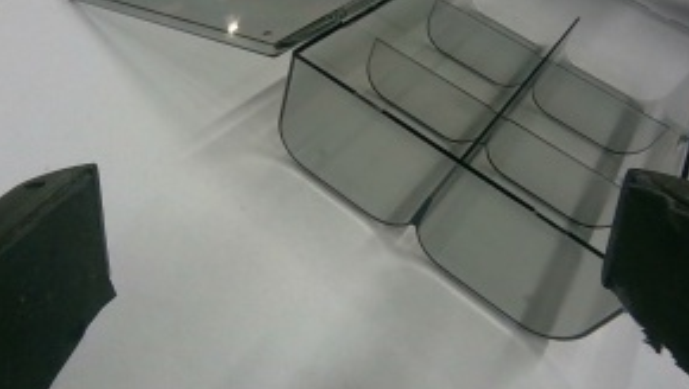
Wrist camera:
| est. distance the box at (502,155) to the surface at (84,145) (centimetres) | 16.9 |
| depth to the box at (502,155) (centimetres) | 22.9 |
| the surface at (200,10) z distance from camera (centimetres) | 23.8 |
| depth to the surface at (583,262) (centimetres) | 14.5 |
| nearer of the surface at (590,93) and the surface at (58,58) | surface at (58,58) |
| 3D dist the surface at (583,262) to the surface at (91,98) (centimetres) | 17.5 |
| Euclidean the surface at (115,250)–the surface at (200,10) (centimetres) | 13.5 |
